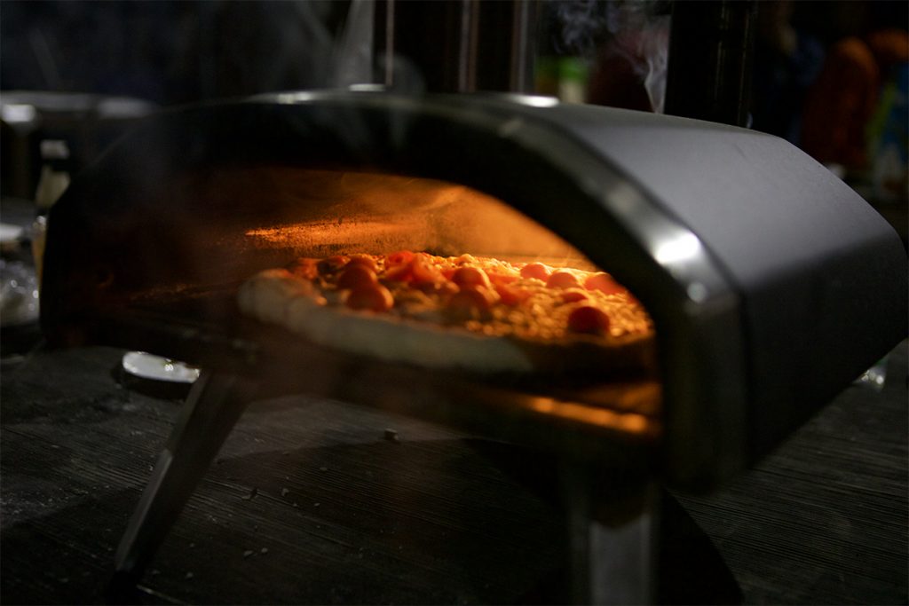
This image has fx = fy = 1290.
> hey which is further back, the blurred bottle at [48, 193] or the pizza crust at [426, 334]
The blurred bottle, by depth.
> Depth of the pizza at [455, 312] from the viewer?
The camera is 0.819 m from the pizza at [455, 312].
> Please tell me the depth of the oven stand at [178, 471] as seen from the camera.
Around 0.899 m.
